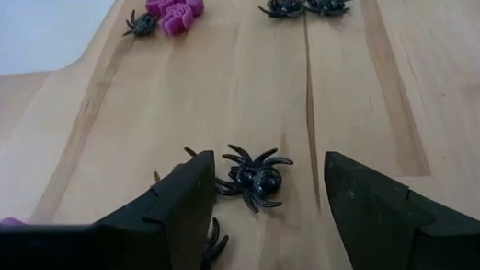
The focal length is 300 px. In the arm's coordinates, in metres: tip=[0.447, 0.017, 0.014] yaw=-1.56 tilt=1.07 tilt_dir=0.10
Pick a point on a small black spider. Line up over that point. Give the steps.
Small black spider: at (255, 178)
Going straight down, the gripper lands at: (275, 184)
Gap right in the picture ≈ -0.008 m
Gap up in the picture ≈ 0.003 m
Picture right, in the arm's axes = (cos(yaw), sin(yaw)) = (cos(-1.56), sin(-1.56)) = (0.011, -1.000)
Picture up, in the arm's axes = (-sin(yaw), cos(yaw)) = (1.000, 0.011)
Move = gap right × picture right + gap up × picture up = -0.008 × (0.011, -1.000) + 0.003 × (1.000, 0.011) = (0.003, 0.008) m
Target = tip + move = (0.447, 0.017) + (0.003, 0.008) = (0.450, 0.025) m
Distance to move = √(0.003² + 0.008²) = 0.009 m
Already lined up (within 0.02 m)? 0.009 < 0.02, so yes
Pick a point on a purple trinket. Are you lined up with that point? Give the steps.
Purple trinket: at (177, 11)
Going straight down, the gripper lands at: (275, 184)
Gap right in the picture ≈ -0.056 m
Gap up in the picture ≈ 0.125 m
Picture right, in the arm's axes = (cos(yaw), sin(yaw)) = (cos(-1.56), sin(-1.56)) = (0.011, -1.000)
Picture up, in the arm's axes = (-sin(yaw), cos(yaw)) = (1.000, 0.011)
Move = gap right × picture right + gap up × picture up = -0.056 × (0.011, -1.000) + 0.125 × (1.000, 0.011) = (0.124, 0.057) m
Target = tip + move = (0.447, 0.017) + (0.124, 0.057) = (0.571, 0.074) m
Distance to move = √(0.124² + 0.057²) = 0.136 m
Lined up (within 0.02 m)? 0.136 ≥ 0.02, so no
